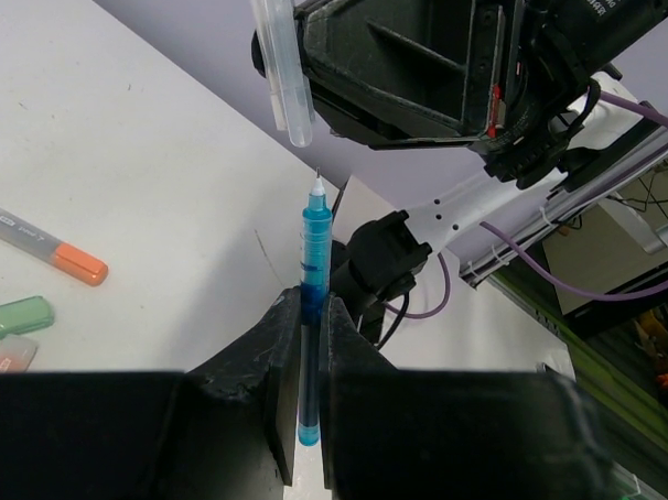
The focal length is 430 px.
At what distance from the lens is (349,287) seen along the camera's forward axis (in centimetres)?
51.8

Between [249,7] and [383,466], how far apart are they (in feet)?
2.445

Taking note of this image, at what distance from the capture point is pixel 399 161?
754mm

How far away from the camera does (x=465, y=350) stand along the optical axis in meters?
0.703

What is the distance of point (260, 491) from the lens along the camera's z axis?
6.2cm

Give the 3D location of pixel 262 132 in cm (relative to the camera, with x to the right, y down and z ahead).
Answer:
(-11.7, -19.3, 71.5)

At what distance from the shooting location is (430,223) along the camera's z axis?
1.586 feet

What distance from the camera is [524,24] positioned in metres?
0.229

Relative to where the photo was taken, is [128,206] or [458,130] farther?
[128,206]

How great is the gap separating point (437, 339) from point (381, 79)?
584 mm

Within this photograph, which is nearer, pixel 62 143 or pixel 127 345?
pixel 127 345

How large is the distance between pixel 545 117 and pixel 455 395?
28.3 centimetres

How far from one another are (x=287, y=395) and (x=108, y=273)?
403 mm

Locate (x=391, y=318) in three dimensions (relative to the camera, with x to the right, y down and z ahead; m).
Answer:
(0.085, 0.101, 0.635)

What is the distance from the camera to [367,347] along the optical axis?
0.096 metres

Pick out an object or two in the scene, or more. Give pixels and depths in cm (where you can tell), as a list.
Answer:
- clear pen cap [283,71]
- thin blue pen [315,247]: 12.8 cm
- orange-tipped grey marker [43,245]: 37.7 cm

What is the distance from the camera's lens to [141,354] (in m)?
0.386

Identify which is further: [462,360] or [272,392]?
[462,360]
